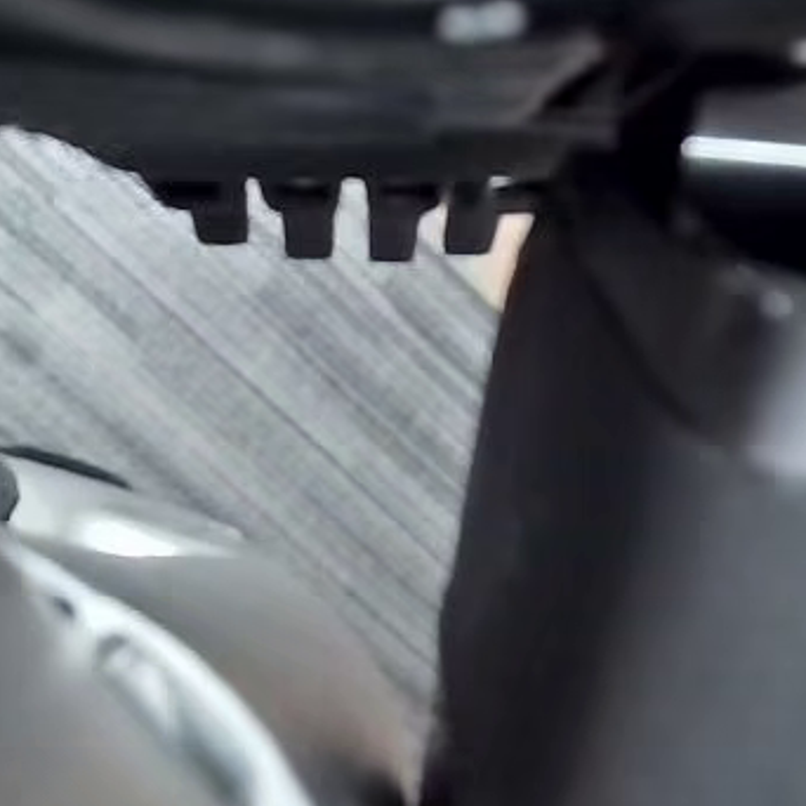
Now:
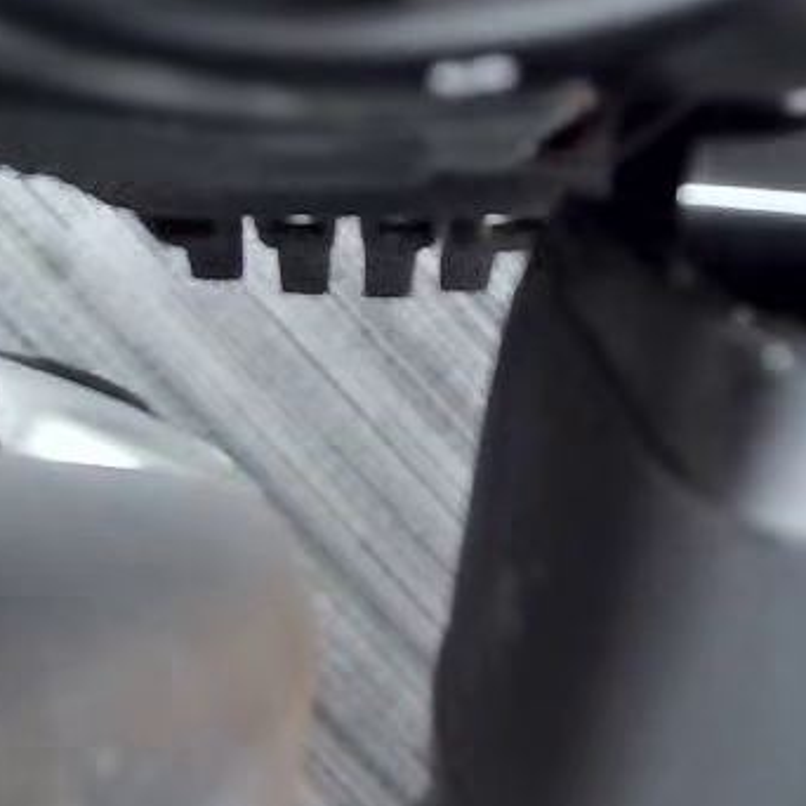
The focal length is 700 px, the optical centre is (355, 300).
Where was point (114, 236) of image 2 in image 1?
[80, 317]
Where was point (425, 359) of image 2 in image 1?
[392, 404]
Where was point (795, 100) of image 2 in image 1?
moved
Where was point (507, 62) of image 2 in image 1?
moved
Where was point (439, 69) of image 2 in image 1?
moved
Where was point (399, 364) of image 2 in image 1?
[368, 412]
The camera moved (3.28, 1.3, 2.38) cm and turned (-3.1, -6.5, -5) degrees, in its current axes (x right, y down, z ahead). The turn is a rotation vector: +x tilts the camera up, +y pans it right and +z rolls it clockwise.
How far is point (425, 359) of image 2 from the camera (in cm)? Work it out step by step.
Same point in image 1: (392, 404)
Lens distortion: small
With the camera's turn undone = (392, 404) rotated by (3.1, 6.5, 5) degrees = (464, 373)
Shift in x = 464 - 425 = 39 px
Pixels from centre = 464 - 355 = 109 px
Depth = (focal length × move right - pixels from centre × move ahead) / shift = (700 × 3.28 - 109 × 2.38) / 39 = (2296 - 259.42) / 39 = 2036.58 / 39 = 52.2 cm
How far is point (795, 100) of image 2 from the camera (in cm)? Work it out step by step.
Same point in image 1: it moved, so can't triangulate
Depth ≈ 4.7 cm
